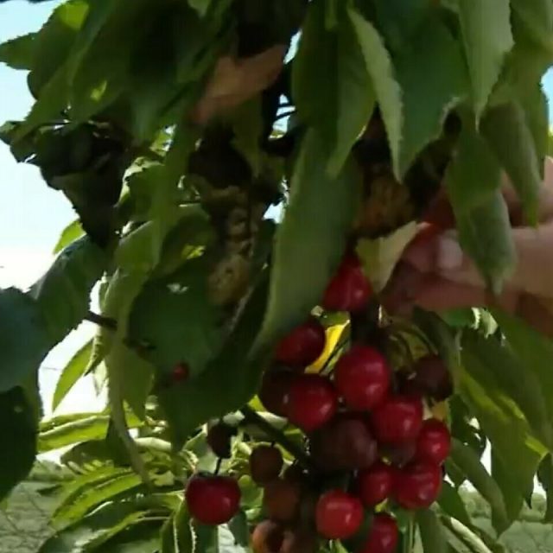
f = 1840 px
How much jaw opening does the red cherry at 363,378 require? 23 mm
